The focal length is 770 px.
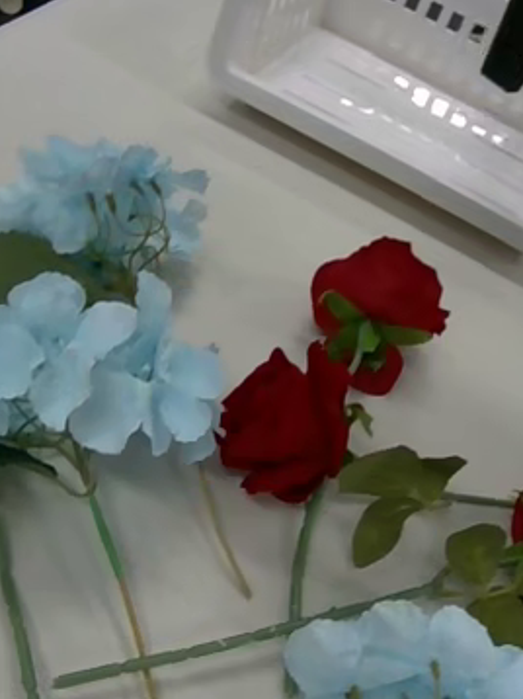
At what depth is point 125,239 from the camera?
0.481 m

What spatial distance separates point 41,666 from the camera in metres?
0.335

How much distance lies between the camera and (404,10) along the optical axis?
869 mm

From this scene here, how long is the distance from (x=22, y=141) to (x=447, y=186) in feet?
1.140

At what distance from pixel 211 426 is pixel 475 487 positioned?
0.629ft

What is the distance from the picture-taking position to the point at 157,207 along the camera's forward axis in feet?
1.597

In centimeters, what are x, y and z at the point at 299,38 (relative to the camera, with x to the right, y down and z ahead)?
(4.1, -33.2, 85.6)

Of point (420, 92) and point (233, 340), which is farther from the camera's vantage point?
point (420, 92)

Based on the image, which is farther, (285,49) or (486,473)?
(285,49)

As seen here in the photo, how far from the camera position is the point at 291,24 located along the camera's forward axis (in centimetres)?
82.2

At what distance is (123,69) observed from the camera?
724mm

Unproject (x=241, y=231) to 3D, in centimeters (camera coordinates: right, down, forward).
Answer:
(-1.6, -9.0, 60.6)

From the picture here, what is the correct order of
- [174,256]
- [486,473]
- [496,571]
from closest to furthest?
[496,571], [486,473], [174,256]

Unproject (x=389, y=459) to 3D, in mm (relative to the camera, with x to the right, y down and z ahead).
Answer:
(69, 60, 410)

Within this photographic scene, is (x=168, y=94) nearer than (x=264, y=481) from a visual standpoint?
No

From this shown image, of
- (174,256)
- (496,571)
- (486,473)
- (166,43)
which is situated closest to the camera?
(496,571)

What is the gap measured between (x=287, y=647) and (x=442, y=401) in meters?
0.242

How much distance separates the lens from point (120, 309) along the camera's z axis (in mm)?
355

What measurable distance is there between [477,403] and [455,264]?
0.525 feet

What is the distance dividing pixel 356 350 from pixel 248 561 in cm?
16.9

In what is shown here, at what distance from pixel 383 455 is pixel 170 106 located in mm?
428

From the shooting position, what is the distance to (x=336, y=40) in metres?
0.897

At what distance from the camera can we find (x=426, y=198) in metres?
0.682
